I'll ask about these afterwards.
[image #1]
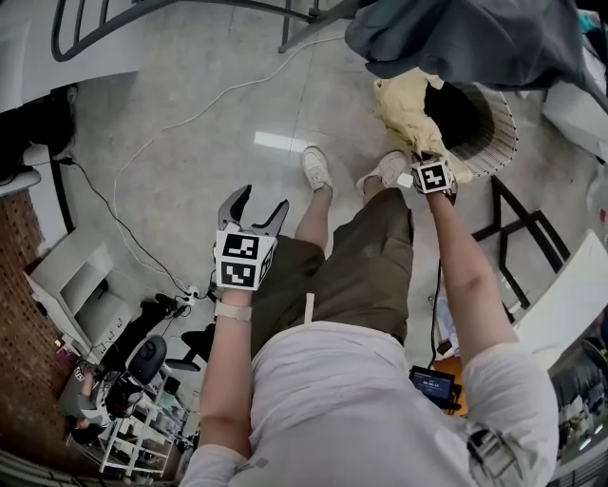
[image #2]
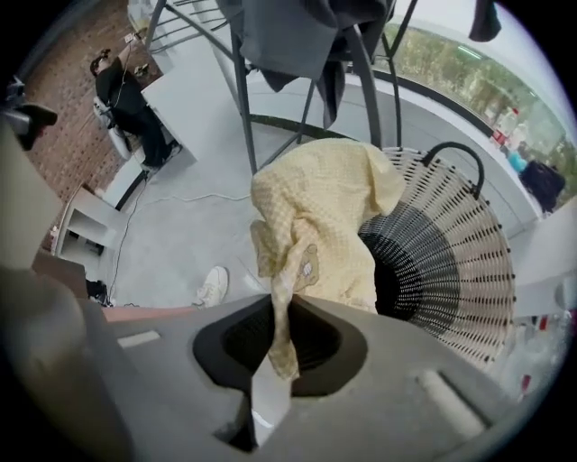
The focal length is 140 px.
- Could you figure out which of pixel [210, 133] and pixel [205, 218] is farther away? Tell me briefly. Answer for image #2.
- That's pixel [210, 133].
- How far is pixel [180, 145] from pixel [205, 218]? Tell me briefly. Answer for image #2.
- They're about 142.0 cm apart.
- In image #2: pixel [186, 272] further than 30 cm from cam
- yes
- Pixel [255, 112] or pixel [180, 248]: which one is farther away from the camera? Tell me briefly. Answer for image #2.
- It would be pixel [255, 112].
